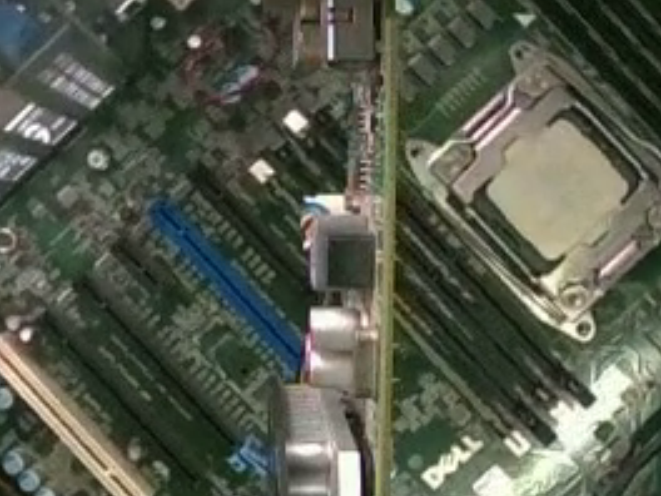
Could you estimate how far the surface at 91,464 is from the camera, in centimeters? Its depth is about 37.1 centimeters.
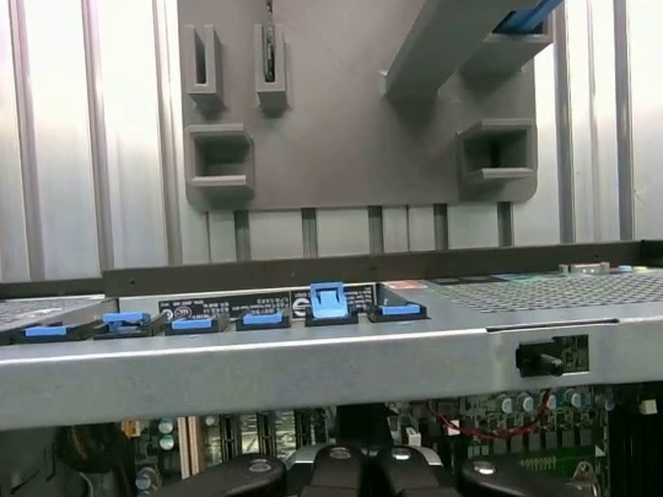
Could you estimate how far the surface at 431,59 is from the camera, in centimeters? Its depth is about 23.1 centimeters.
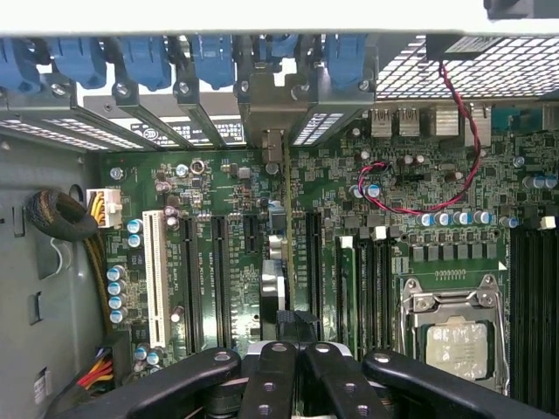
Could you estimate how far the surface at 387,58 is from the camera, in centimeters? Its depth is about 13.0 centimeters.
